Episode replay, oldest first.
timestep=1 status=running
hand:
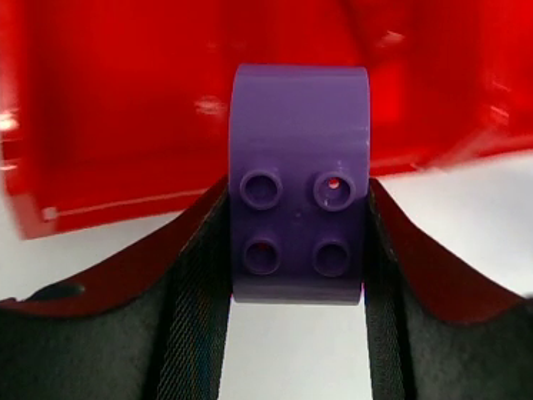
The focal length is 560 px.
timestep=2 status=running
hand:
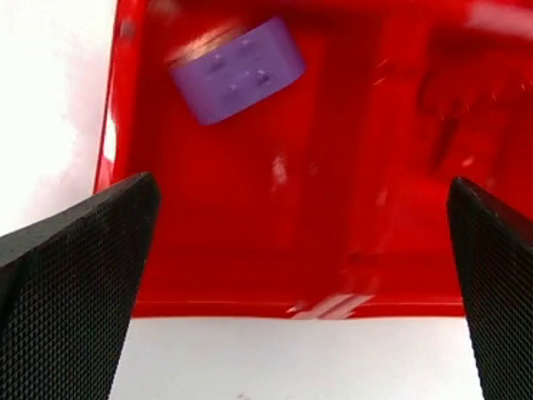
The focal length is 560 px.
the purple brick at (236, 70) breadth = 33 millimeters
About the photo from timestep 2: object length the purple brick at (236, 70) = 60 millimeters
